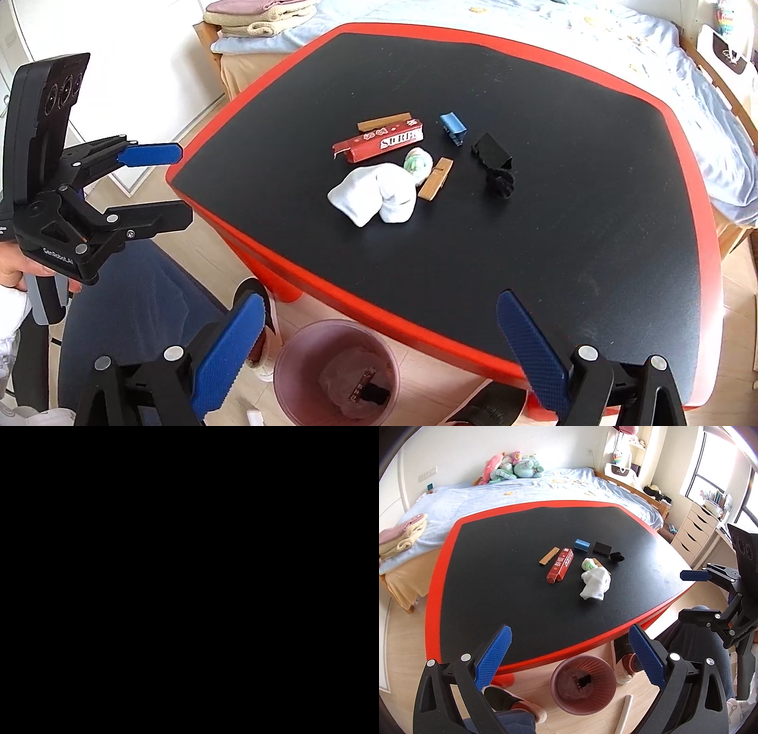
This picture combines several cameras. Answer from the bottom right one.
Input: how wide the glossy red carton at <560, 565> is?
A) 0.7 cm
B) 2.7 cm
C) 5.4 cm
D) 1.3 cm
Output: B
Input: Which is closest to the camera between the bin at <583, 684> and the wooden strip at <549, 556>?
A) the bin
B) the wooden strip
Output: B
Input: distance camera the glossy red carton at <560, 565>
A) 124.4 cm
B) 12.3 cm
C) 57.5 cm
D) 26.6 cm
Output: D
